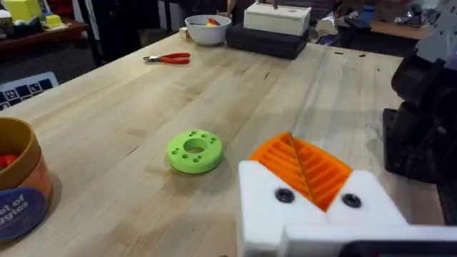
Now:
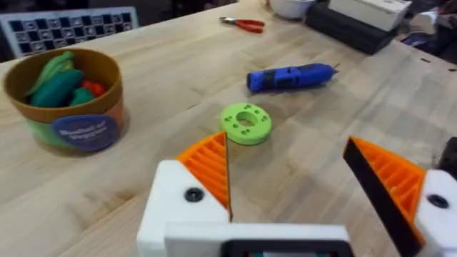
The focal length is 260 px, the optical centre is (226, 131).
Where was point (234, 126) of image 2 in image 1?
[184, 156]
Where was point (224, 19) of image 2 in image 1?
[148, 58]
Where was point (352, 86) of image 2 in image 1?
[286, 88]
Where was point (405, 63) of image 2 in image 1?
[324, 59]
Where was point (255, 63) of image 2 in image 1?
[190, 91]
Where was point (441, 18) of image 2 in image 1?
[338, 20]
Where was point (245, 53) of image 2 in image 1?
[177, 84]
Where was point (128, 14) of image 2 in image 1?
[48, 81]
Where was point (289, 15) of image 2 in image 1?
[211, 41]
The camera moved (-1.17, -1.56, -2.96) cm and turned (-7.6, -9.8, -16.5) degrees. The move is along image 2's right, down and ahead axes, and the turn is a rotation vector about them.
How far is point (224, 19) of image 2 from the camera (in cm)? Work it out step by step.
Same point in image 1: (148, 58)
Lens distortion: small
With the camera's turn undone = (148, 58) rotated by (7.6, 9.8, 16.5) degrees = (220, 9)
Parallax in y = 9 − 19 = -10 px
Pixels from centre = 9 − 131 = -122 px
Depth = (focal length × move down − pixels from centre × move ahead) ÷ parallax = (260 × (-1.56) − (-122) × (-2.96)) ÷ (-10) = (-405.6 − 361.12) ÷ (-10) = -766.72 ÷ (-10) = 76.7 cm
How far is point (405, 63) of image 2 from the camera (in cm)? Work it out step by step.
Same point in image 1: (324, 59)
Lens distortion: small
With the camera's turn undone = (324, 59) rotated by (7.6, 9.8, 16.5) degrees = (409, 55)
Parallax in y = 55 − 63 = -8 px, too small to triangulate
Estimated depth ≈ 72.6 cm
